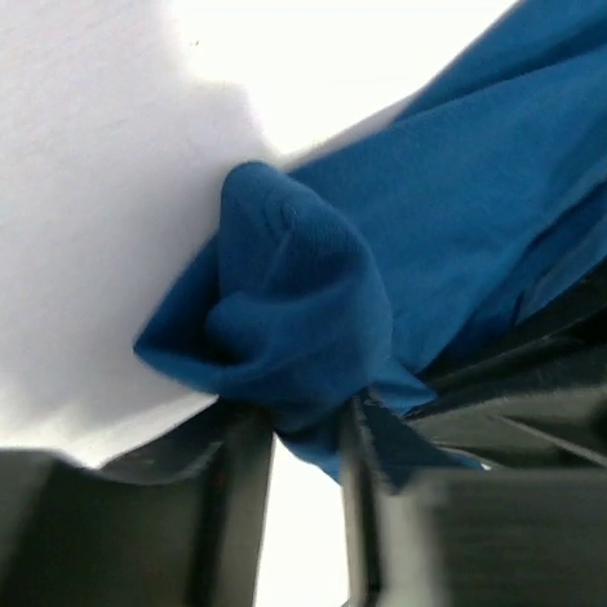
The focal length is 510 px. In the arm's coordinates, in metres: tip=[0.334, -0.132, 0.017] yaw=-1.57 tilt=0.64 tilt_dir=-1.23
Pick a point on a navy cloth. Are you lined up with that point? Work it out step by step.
Navy cloth: at (291, 320)
Spot straight below the gripper: (291, 352)
Gap right in the image ≈ -0.013 m
Gap up in the image ≈ 0.036 m
Image right, in the arm's axes = (cos(yaw), sin(yaw)) = (cos(-1.57), sin(-1.57)) = (0.001, -1.000)
Image up, in the arm's axes = (-sin(yaw), cos(yaw)) = (1.000, 0.001)
Move = gap right · image right + gap up · image up = -0.013 · (0.001, -1.000) + 0.036 · (1.000, 0.001) = (0.036, 0.013) m
Target = tip + move = (0.334, -0.132) + (0.036, 0.013) = (0.370, -0.119) m
Distance to move = √(0.036² + 0.013²) = 0.038 m
Lined up (within 0.02 m)? 0.038 ≥ 0.02, so no
